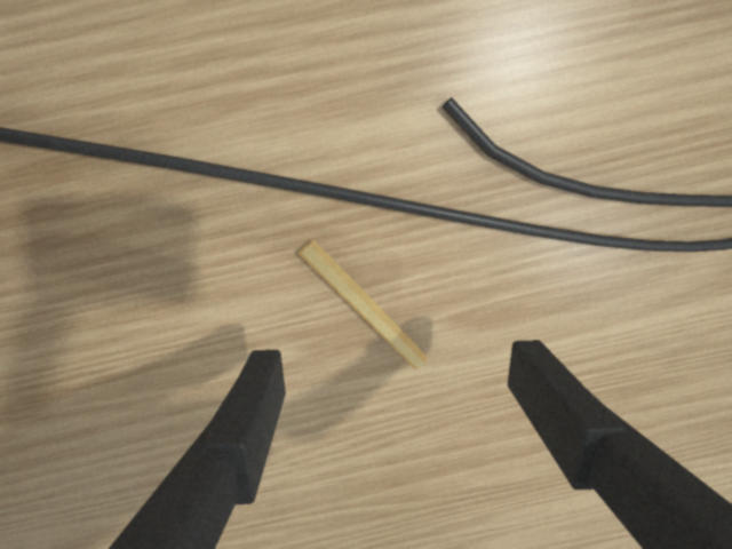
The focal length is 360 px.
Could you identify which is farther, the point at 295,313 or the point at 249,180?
the point at 295,313

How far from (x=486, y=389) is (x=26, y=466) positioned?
0.716 ft

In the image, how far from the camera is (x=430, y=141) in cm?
12.8

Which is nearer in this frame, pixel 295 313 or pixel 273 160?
pixel 273 160

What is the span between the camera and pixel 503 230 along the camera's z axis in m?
0.137

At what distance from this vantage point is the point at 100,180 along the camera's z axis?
0.412 ft

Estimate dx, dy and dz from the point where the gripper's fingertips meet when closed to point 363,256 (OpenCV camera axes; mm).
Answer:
(-10, -35, 34)

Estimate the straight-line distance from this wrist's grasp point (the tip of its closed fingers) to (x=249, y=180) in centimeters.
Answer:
8.1

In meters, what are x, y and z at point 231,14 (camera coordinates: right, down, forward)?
(-0.042, -0.081, 0.111)

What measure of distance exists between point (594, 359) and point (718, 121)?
0.105 meters

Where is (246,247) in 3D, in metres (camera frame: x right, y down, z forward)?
(-0.046, -0.010, 0.137)

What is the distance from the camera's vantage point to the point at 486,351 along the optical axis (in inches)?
6.31

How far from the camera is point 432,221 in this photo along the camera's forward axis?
0.138m

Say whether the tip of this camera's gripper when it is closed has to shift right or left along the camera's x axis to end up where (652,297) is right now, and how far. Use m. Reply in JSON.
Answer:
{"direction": "right", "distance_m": 0.116}

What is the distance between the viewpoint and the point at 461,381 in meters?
0.165

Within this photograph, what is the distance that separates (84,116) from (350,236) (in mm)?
98

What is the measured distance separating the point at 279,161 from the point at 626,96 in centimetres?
12.6

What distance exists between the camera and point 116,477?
172 millimetres

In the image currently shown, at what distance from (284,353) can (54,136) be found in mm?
111

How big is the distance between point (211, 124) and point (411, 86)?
0.070 m

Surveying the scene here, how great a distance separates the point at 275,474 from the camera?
17.7 centimetres

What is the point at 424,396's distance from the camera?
0.547 feet

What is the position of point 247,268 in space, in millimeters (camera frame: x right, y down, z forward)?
(-47, -2, 140)
